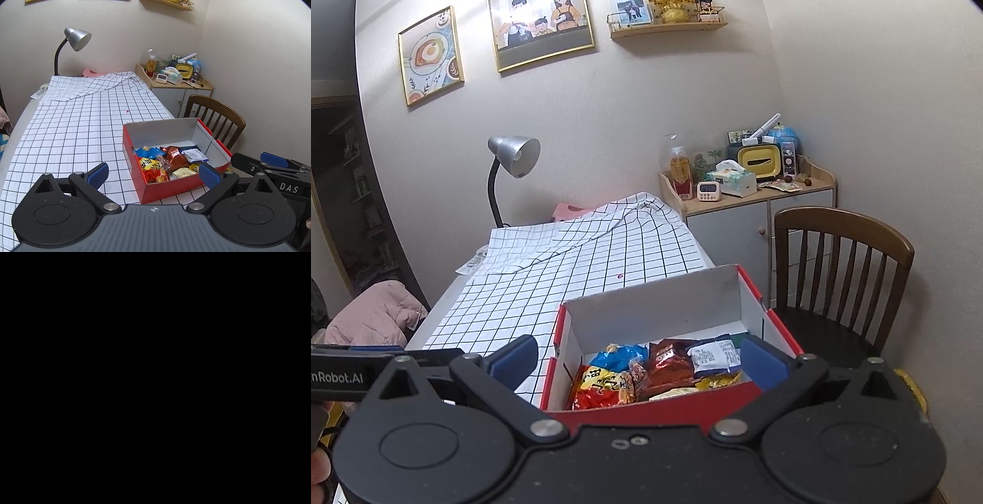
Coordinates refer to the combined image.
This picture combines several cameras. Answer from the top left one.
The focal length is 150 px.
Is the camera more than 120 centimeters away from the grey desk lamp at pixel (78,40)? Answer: Nope
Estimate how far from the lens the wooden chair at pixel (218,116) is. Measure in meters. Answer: 1.016 meters
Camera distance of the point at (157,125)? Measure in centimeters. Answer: 47.4 centimeters
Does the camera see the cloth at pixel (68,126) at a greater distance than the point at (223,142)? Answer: Nope
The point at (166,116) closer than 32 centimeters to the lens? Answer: Nope
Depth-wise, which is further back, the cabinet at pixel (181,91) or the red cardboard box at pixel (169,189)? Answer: The cabinet
